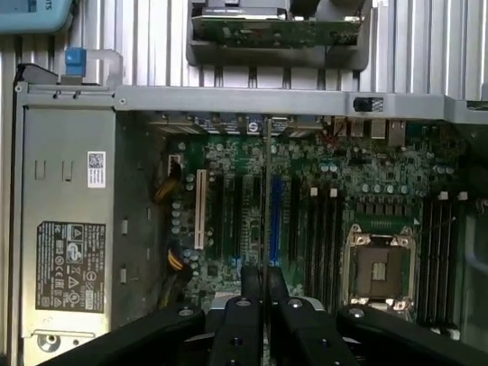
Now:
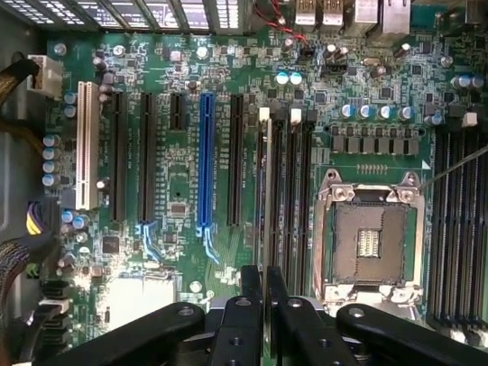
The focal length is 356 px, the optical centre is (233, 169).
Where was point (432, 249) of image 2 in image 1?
[420, 276]
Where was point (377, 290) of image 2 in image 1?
[384, 302]
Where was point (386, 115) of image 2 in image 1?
[390, 191]
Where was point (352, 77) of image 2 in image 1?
[368, 165]
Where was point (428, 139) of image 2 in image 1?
[418, 205]
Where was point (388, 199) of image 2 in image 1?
[391, 243]
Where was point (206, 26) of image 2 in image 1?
[276, 135]
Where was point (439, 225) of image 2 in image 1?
[425, 261]
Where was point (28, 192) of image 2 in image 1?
[163, 237]
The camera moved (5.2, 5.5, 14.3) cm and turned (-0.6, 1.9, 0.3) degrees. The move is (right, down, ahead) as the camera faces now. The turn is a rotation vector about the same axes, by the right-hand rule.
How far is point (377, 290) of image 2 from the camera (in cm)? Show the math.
Same point in image 1: (384, 302)
Lens distortion: small
Without the rotation = (384, 302) rotated by (0.6, -1.9, -0.3) degrees = (370, 295)
Parallax in x = 370 - 377 = -7 px, too small to triangulate
Depth ≈ 24.8 cm
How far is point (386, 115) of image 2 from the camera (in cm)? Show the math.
Same point in image 1: (390, 191)
Lens distortion: small
Without the rotation = (390, 191) rotated by (0.6, -1.9, -0.3) degrees = (376, 186)
Parallax in y = 186 - 115 = 71 px
Pixels from centre = 186 - 169 = 17 px
Depth = (focal length * move down - pixels from centre * move ahead) / parallax = (356 * 5.5 - 17 * 14.3) / 71 = (1958 - 243.1) / 71 = 1714.9 / 71 = 24.2 cm
